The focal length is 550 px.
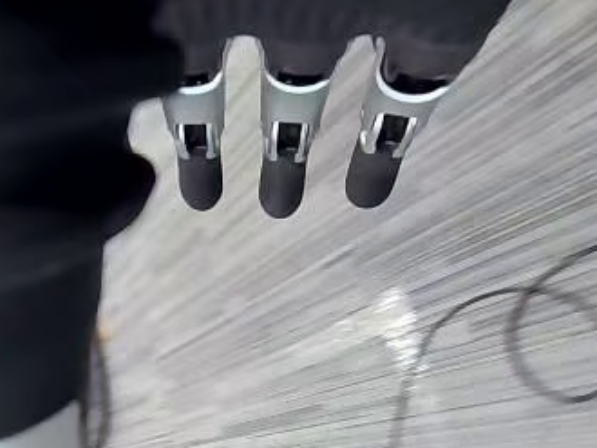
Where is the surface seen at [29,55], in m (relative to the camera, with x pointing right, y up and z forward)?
(-0.030, 0.019, 0.061)

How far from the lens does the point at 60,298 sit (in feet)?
0.368

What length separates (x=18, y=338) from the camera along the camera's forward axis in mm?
109

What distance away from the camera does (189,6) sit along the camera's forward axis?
0.265ft

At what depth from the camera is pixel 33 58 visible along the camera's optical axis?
63 millimetres

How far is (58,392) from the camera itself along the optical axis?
0.420 ft

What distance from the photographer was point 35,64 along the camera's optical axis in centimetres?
6.5

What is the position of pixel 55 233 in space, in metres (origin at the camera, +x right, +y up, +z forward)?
(-0.043, -0.001, 0.092)

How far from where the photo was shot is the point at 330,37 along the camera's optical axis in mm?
90

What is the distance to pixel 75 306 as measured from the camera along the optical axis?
119 millimetres

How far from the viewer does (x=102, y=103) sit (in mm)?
76

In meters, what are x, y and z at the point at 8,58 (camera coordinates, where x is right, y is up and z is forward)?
(-0.032, 0.018, 0.060)
